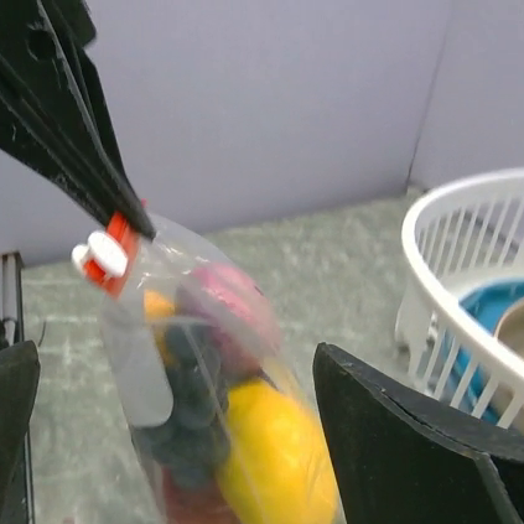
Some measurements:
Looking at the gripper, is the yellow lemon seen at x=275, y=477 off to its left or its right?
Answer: right
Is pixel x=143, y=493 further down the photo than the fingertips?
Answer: yes
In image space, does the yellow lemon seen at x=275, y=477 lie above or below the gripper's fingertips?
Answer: below
